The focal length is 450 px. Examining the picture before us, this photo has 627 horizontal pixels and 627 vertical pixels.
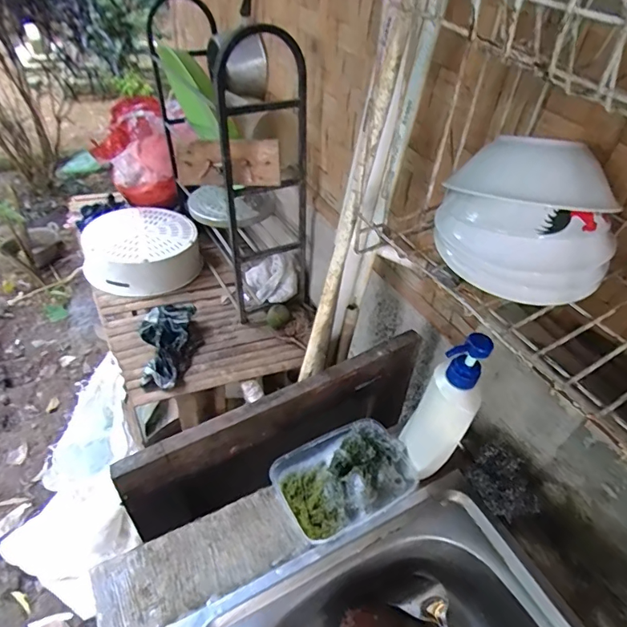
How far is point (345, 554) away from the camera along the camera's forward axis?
0.538 m

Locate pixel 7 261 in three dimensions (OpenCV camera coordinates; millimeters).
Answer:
(-1620, -274, 2388)

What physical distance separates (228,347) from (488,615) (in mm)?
727

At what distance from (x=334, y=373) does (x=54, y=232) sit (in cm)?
239.7

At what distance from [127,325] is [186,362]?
202 millimetres

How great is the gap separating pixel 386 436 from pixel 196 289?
0.786 meters

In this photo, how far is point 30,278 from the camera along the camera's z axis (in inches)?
92.23

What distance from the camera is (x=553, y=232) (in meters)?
0.402

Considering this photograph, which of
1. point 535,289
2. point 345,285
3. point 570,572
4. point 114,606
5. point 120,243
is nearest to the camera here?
point 535,289

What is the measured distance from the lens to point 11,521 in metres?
1.363

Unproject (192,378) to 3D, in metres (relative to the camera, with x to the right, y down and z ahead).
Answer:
(-0.265, 0.141, 0.982)

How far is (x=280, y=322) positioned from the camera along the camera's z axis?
1157 millimetres

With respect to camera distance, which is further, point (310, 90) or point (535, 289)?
point (310, 90)

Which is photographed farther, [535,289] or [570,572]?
[570,572]

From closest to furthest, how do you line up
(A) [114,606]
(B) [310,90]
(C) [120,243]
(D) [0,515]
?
(A) [114,606] → (B) [310,90] → (C) [120,243] → (D) [0,515]

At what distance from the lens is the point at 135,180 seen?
138.0 centimetres

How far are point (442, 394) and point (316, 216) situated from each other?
668mm

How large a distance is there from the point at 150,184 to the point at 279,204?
44.1 centimetres

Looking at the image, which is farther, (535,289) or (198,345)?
(198,345)

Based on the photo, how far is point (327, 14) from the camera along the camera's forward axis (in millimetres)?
833

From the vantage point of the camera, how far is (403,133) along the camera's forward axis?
0.615m

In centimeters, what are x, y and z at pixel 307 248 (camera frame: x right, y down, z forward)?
(-1.5, -16.3, 112.7)

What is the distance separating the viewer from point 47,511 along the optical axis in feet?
4.489
